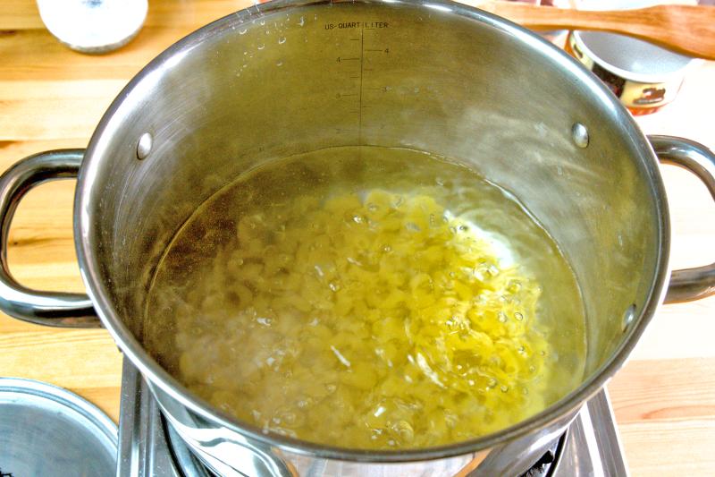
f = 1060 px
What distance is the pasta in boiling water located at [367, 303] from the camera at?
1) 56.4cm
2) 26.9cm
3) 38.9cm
1
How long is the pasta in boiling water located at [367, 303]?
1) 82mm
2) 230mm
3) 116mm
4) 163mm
2
